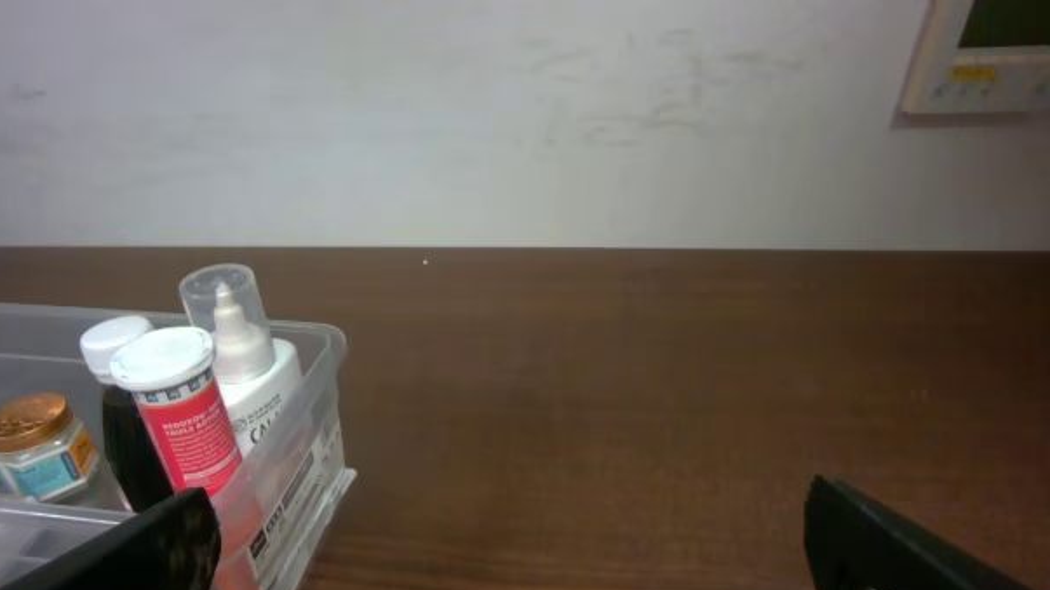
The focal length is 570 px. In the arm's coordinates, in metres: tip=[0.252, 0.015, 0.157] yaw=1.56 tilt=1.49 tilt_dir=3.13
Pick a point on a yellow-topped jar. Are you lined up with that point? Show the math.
Yellow-topped jar: at (37, 442)
Where the gripper would land if lowered straight down: below the image
Offset right in the image ≈ -0.247 m
Offset up in the image ≈ 0.160 m
Image right, in the arm's axes = (cos(yaw), sin(yaw)) = (cos(1.56), sin(1.56)) = (0.011, 1.000)
Image up, in the arm's axes = (-sin(yaw), cos(yaw)) = (-1.000, 0.011)
Move = offset right × image right + offset up × image up = -0.247 × (0.011, 1.000) + 0.160 × (-1.000, 0.011) = (-0.163, -0.245) m
New position = tip + move = (0.252, 0.015) + (-0.163, -0.245) = (0.089, -0.230) m
Distance to move = √((-0.163)² + (-0.245)²) = 0.294 m
Lined up (within 0.02 m)? 0.294 ≥ 0.02, so no
